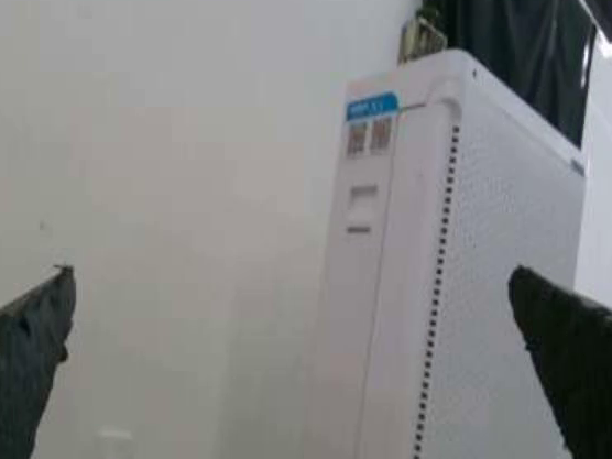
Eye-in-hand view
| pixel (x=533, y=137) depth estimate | 1.129 m |
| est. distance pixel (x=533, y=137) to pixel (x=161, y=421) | 0.931 m |
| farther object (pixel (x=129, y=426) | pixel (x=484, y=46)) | pixel (x=484, y=46) |
